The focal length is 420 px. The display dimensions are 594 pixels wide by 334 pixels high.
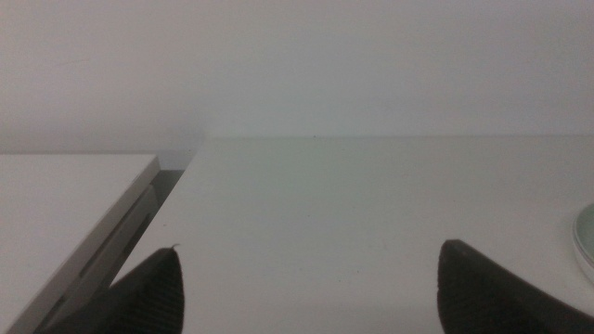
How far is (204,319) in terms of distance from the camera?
0.35m

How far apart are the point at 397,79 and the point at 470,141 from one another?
0.15 meters

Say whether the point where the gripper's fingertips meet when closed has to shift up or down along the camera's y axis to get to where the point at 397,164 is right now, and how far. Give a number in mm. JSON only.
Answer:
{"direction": "up", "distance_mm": 35}

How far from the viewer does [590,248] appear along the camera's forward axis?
1.293 feet

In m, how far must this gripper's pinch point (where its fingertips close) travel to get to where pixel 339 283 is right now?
0.27

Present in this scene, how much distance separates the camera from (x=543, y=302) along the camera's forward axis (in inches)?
3.26

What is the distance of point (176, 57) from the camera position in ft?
2.03

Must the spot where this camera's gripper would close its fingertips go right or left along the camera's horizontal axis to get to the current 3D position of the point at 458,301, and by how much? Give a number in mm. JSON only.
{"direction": "right", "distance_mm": 37}

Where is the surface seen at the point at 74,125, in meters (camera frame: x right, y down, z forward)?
(-0.358, -0.067, 0.682)

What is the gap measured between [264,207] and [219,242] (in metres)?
0.08

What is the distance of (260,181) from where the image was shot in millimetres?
549

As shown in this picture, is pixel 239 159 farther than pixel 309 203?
Yes

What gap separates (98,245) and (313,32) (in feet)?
1.27

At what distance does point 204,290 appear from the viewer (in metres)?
0.38

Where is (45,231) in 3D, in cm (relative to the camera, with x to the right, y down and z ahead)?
(-27.8, 7.1, 46.7)

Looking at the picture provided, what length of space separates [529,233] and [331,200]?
20.8cm

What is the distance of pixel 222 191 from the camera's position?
20.82 inches

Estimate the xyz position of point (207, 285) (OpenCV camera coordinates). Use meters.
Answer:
(-0.081, 0.107, 0.381)

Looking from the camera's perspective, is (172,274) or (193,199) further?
(193,199)

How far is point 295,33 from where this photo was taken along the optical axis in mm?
593

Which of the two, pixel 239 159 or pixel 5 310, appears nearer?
pixel 5 310

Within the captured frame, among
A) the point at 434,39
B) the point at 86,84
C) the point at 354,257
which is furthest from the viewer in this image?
the point at 86,84

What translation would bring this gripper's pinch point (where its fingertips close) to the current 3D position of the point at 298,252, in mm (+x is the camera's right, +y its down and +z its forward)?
(-2, 53, 295)

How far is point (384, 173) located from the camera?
0.56 meters

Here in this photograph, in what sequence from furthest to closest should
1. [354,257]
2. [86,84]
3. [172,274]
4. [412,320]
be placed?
1. [86,84]
2. [354,257]
3. [412,320]
4. [172,274]

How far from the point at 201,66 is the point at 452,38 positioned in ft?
1.18

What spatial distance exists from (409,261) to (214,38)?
0.41 m
